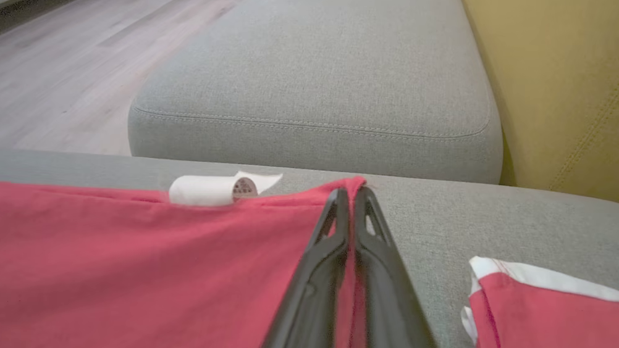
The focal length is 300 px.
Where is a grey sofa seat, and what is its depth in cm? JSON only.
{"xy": [329, 81], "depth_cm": 41.3}
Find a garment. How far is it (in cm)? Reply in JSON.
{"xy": [554, 323], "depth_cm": 13.6}
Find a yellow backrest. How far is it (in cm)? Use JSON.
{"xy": [603, 4], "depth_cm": 28.6}
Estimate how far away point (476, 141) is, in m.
0.380
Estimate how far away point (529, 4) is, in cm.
43.2
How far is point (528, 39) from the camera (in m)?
0.426
